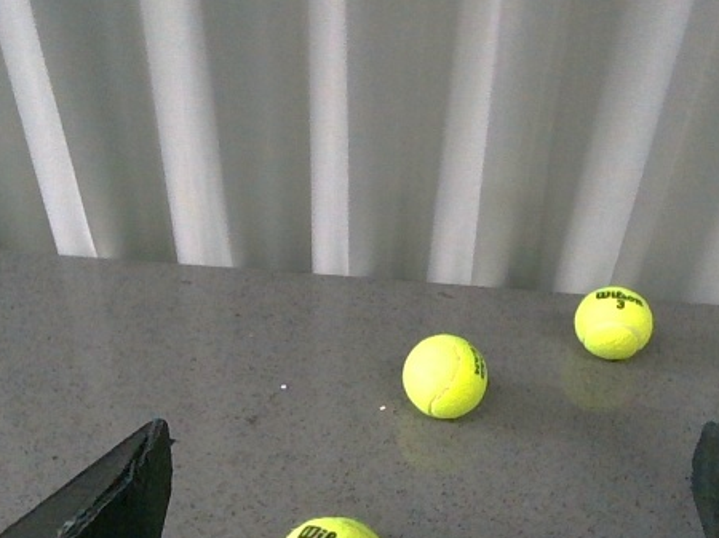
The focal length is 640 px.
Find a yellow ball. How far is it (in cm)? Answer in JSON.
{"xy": [612, 316], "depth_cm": 57.7}
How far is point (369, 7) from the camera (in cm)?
56.8
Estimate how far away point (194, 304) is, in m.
0.658
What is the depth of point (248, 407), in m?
0.522
